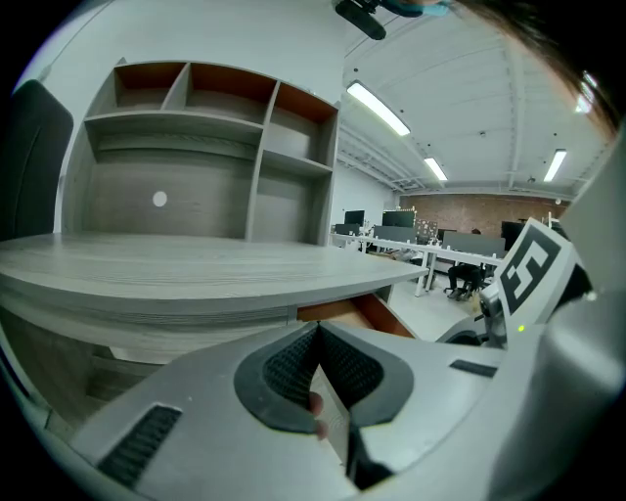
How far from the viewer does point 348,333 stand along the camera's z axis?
0.08 meters

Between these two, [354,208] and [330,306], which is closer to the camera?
[330,306]

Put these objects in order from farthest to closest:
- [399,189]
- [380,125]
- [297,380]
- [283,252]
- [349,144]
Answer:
[399,189] > [349,144] > [380,125] > [283,252] > [297,380]

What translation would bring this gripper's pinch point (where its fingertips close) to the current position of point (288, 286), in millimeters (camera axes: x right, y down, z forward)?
(-31, -21, 13)

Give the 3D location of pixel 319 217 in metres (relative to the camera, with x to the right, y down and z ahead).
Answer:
(0.016, -0.118, 0.551)

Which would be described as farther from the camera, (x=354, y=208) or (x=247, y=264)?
(x=354, y=208)

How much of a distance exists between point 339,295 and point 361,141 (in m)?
3.39

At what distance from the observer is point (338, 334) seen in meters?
0.08

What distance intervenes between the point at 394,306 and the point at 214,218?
6.526 ft

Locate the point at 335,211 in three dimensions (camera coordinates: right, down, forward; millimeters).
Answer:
(510, -959, 3721)

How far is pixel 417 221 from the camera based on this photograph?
204.1 cm

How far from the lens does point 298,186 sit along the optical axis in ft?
1.82

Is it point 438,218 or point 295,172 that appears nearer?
point 295,172

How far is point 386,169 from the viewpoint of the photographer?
363.2 cm

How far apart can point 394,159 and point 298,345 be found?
4.17 metres

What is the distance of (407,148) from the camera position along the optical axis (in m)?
2.51

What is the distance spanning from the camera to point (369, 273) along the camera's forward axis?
19.8cm

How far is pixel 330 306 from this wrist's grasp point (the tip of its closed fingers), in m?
0.21

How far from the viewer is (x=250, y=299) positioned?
0.315 feet

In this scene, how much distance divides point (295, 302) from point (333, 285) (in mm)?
41

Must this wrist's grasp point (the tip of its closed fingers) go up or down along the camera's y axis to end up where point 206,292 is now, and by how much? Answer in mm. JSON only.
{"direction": "up", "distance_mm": 23}

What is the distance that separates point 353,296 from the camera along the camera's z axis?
25.6 centimetres

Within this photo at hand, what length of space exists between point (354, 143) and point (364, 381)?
342.7 cm

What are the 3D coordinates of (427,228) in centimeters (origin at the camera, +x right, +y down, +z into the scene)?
(177.8, -32.3, 198.9)

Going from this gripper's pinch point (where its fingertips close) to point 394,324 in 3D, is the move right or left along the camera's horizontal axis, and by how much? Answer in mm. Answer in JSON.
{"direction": "right", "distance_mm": 142}

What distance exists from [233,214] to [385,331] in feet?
1.77

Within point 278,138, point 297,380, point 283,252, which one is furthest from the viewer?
point 278,138
